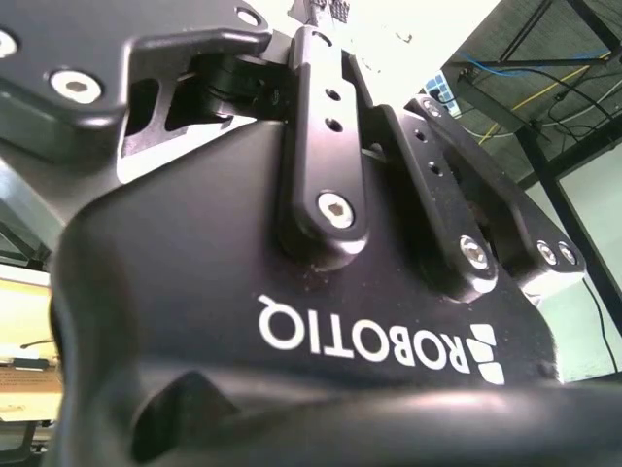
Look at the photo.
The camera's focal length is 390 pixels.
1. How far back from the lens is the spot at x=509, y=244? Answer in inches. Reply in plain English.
The depth is 4.4 inches.
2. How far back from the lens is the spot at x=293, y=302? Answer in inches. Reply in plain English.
The depth is 2.6 inches.
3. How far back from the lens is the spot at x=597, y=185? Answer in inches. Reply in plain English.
The depth is 50.3 inches.
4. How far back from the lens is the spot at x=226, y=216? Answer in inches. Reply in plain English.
The depth is 2.8 inches.
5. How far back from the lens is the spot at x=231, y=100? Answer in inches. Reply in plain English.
The depth is 5.0 inches.
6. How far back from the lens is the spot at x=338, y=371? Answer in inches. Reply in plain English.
The depth is 2.4 inches.
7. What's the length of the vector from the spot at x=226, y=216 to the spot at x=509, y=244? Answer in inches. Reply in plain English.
The distance is about 3.3 inches.
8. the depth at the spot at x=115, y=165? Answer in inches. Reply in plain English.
That's 3.1 inches.
